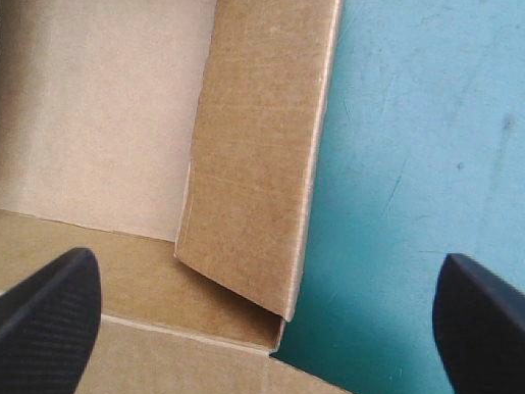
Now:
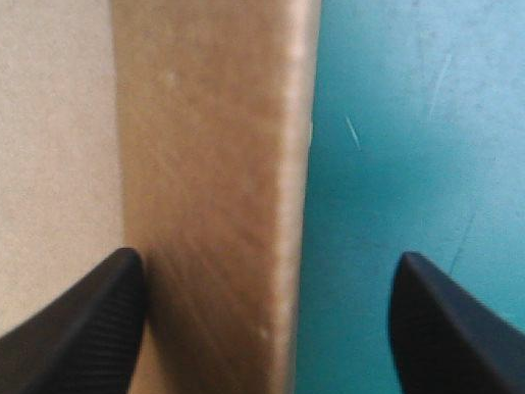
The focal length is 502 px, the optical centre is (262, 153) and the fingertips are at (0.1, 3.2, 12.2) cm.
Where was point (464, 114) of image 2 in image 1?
[402, 104]
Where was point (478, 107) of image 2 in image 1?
[408, 101]
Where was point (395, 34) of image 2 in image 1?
[370, 63]
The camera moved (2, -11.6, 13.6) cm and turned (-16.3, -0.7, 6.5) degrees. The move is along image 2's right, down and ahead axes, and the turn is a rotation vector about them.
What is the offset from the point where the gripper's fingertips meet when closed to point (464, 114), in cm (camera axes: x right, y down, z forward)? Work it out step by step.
Same point in image 1: (402, 104)
Lens distortion: small
With the camera's turn undone = (402, 104) rotated by (16.3, 0.7, -6.5) degrees = (404, -67)
Disparity in y = -67 − 114 = -181 px
Pixels from centre = -67 − 153 = -220 px
Depth = (focal length × move down − pixels from centre × move ahead) / disparity = (502 × (-11.6) − (-220) × 13.6) / (-181) = (-5823.2 − (-2992)) / (-181) = -2831.2 / (-181) = 15.6 cm
Right of the camera = (x − centre x) × depth / focal length = (464 − 262) × 15.6 / 502 = 6.3 cm
Down from the camera = (y − centre y) × depth / focal length = (114 − 153) × 15.6 / 502 = -1.2 cm
Offset = (right, down, depth) − fingertips = (6.3, -1.2, 15.6) − (0.1, 3.2, 12.2) = (6.2, -4.4, 3.4) cm
Between the fingers? no
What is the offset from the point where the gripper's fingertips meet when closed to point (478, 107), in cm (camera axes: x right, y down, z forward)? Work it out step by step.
Same point in image 1: (408, 101)
Lens distortion: small
With the camera's turn undone = (408, 101) rotated by (16.3, 0.7, -6.5) degrees = (411, -71)
Disparity in y = -71 − 107 = -178 px
Pixels from centre = -71 − 153 = -224 px
Depth = (focal length × move down − pixels from centre × move ahead) / disparity = (502 × (-11.6) − (-224) × 13.6) / (-178) = (-5823.2 − (-3046.4)) / (-178) = -2776.8 / (-178) = 15.6 cm
Right of the camera = (x − centre x) × depth / focal length = (478 − 262) × 15.6 / 502 = 6.7 cm
Down from the camera = (y − centre y) × depth / focal length = (107 − 153) × 15.6 / 502 = -1.4 cm
Offset = (right, down, depth) − fingertips = (6.7, -1.4, 15.6) − (0.1, 3.2, 12.2) = (6.6, -4.6, 3.4) cm
Between the fingers? no
